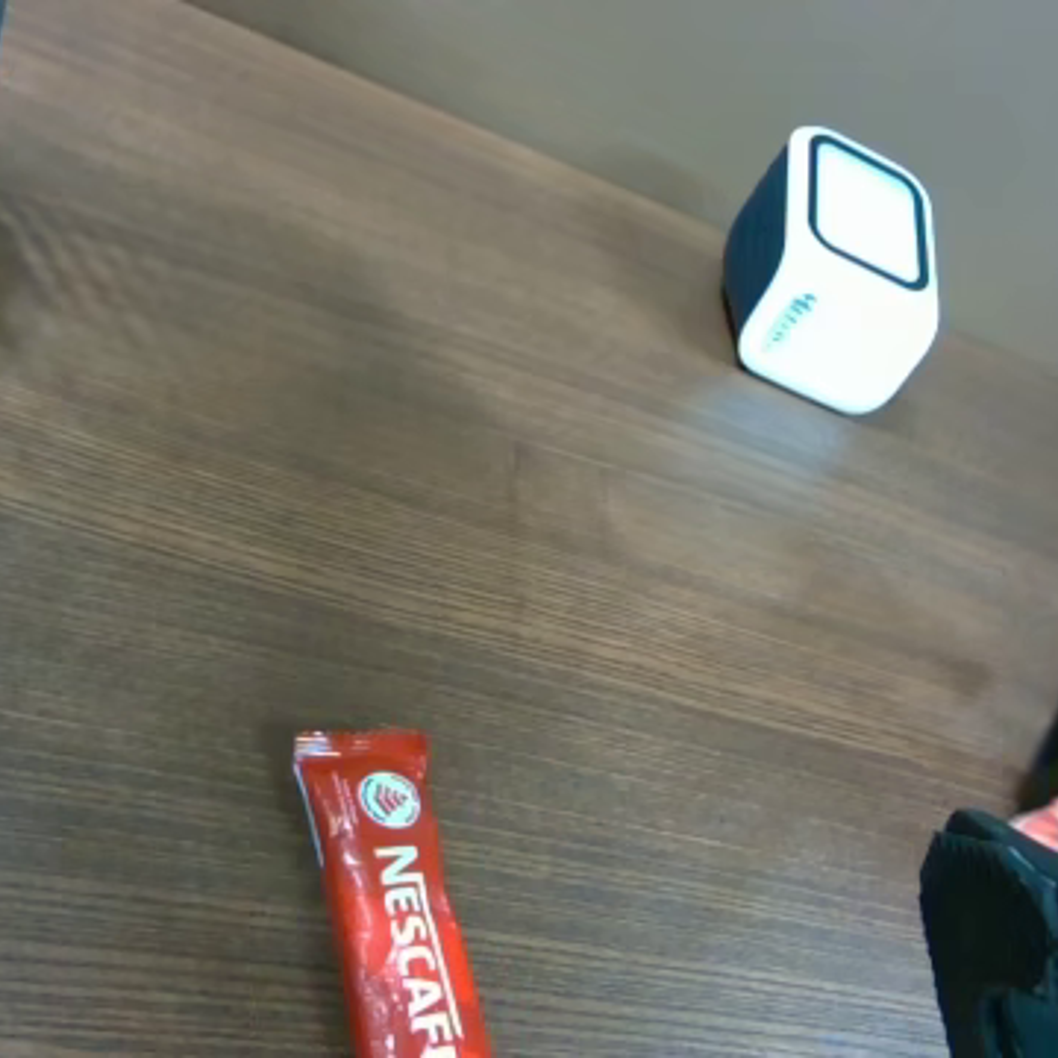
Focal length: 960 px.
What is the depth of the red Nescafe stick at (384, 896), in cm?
20.6
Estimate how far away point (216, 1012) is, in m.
0.19
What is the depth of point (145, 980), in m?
0.18
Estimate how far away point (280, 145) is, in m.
0.44
